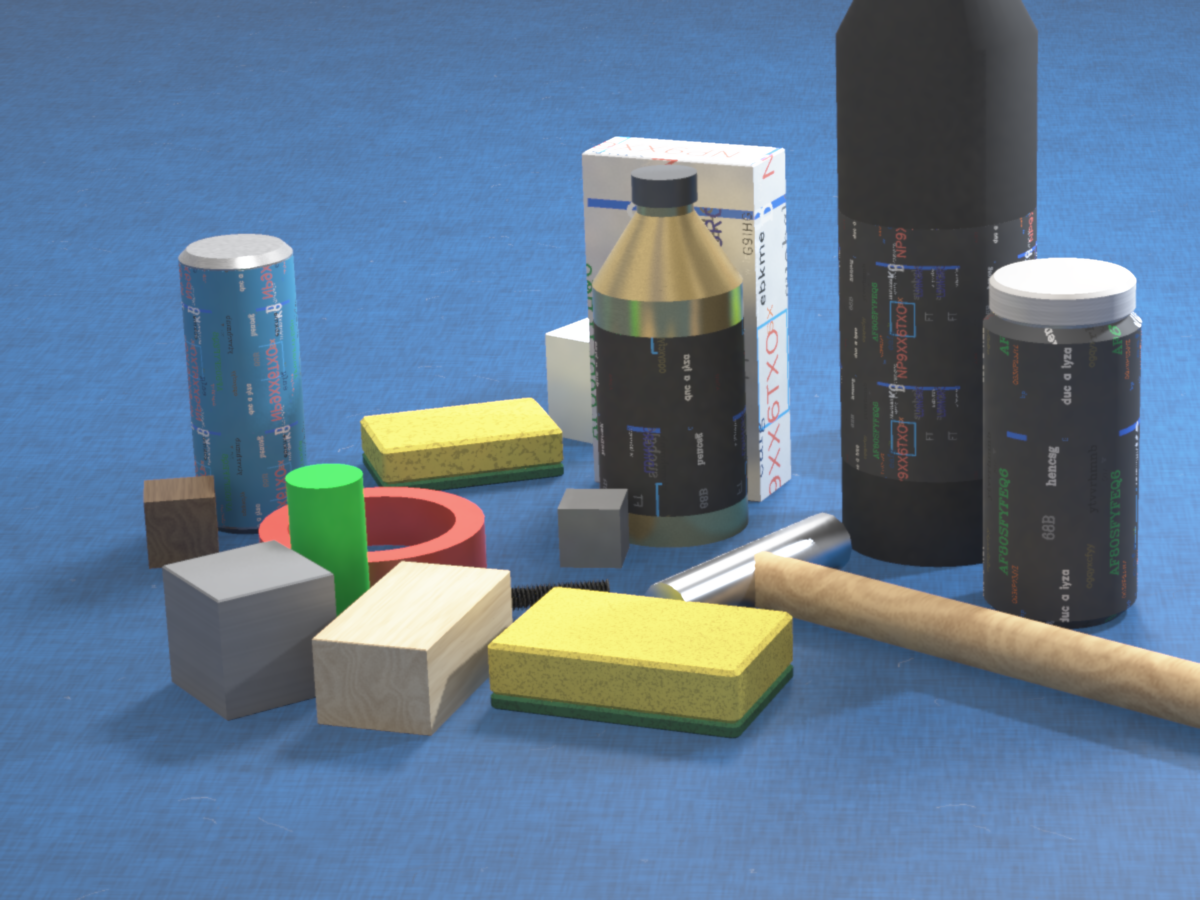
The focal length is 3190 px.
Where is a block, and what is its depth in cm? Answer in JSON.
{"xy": [180, 519], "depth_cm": 145.5}
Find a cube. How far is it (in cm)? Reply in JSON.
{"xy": [593, 528], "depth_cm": 143.4}
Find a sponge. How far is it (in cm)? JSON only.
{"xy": [462, 446], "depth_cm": 154.7}
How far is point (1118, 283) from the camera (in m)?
1.312
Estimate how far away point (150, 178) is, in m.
2.222
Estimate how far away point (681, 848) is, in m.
1.156
